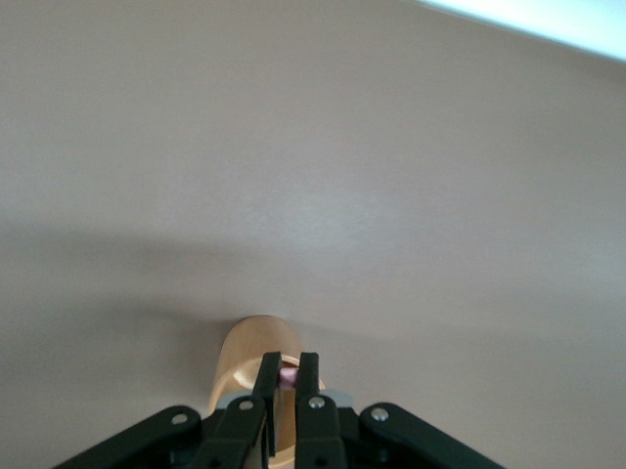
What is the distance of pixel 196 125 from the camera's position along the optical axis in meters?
0.356

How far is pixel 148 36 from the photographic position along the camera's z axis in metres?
0.346

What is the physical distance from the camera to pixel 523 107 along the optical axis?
16.43 inches

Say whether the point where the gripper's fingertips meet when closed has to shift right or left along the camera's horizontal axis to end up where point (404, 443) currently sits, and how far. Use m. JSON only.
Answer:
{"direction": "right", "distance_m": 0.034}

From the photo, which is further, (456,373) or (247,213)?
(456,373)

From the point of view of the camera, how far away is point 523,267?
422mm

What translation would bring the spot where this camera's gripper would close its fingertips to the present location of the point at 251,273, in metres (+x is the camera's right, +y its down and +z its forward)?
(-0.051, -0.024, 0.204)

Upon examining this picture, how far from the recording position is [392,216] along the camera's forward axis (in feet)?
1.287

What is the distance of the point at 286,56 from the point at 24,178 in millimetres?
263

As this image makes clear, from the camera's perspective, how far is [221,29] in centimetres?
35.8

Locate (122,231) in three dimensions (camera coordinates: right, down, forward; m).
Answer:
(-0.177, -0.005, 0.346)

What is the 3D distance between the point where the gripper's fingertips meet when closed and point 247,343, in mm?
160

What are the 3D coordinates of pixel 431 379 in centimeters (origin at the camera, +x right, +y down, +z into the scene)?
(12.5, 15.4, 40.4)

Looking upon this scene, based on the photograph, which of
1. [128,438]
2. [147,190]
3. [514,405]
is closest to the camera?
[128,438]

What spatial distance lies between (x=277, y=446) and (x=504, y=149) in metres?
0.390

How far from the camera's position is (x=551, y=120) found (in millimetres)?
424

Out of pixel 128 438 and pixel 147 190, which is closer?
pixel 128 438

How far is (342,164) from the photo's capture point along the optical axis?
1.252ft

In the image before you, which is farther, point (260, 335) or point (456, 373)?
point (456, 373)

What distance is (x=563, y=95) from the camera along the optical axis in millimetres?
426

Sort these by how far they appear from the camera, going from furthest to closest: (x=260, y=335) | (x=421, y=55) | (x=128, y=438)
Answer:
1. (x=421, y=55)
2. (x=260, y=335)
3. (x=128, y=438)

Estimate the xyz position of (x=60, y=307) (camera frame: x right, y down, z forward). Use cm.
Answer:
(-23.0, 6.4, 33.8)

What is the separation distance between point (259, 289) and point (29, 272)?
0.203 metres

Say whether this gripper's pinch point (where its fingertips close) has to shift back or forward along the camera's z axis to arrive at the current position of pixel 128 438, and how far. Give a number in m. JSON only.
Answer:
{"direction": "back", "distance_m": 0.064}

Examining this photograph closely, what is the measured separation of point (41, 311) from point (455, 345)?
40.6cm

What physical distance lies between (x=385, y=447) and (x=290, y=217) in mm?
286

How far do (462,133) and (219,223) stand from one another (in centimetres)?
27.1
